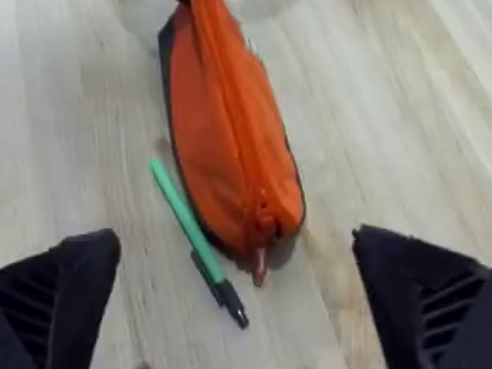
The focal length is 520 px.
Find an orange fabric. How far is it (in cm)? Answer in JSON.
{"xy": [237, 166], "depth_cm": 32.0}
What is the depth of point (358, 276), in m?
0.384
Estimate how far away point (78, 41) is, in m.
0.454
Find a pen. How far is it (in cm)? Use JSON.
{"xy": [203, 254], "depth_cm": 36.8}
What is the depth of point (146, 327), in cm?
34.7
